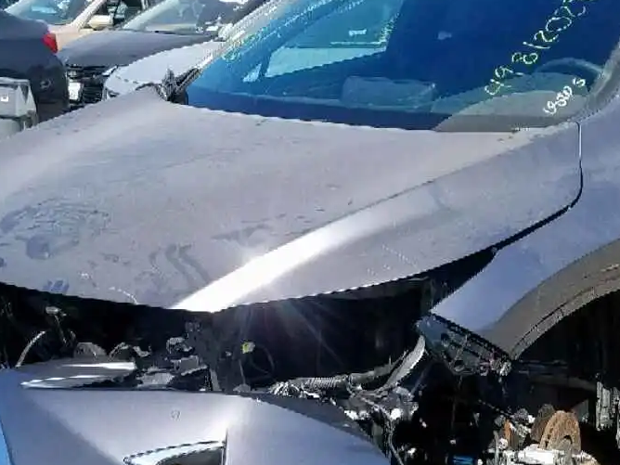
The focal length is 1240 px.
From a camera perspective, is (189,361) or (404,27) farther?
(404,27)

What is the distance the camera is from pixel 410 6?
425cm

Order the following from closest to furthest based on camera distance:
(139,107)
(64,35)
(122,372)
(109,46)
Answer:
1. (122,372)
2. (139,107)
3. (109,46)
4. (64,35)

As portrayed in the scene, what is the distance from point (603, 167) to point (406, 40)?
954 mm

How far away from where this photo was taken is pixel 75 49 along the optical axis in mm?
13066

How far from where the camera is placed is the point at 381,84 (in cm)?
384

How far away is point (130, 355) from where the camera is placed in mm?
2982

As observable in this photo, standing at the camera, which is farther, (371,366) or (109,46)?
(109,46)

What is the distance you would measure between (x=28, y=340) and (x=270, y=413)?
93 centimetres

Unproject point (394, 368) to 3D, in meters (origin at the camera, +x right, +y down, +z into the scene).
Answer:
(0.21, 0.34, 3.06)

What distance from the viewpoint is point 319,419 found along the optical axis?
274 centimetres

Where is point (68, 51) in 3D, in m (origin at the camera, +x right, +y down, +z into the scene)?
(-2.50, -1.85, 13.06)

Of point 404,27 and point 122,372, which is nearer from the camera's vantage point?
point 122,372

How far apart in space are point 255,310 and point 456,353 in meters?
0.48

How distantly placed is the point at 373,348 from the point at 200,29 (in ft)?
35.5

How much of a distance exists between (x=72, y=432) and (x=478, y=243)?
3.50ft

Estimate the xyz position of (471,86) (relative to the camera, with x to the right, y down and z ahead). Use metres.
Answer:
(0.47, -0.42, 3.70)

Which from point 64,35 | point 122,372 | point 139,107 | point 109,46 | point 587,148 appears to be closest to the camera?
point 122,372

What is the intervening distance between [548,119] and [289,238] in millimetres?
975

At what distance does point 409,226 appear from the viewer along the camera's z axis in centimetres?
294

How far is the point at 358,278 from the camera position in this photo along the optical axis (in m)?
2.83

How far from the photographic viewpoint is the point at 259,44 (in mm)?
4425

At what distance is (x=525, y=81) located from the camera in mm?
3639
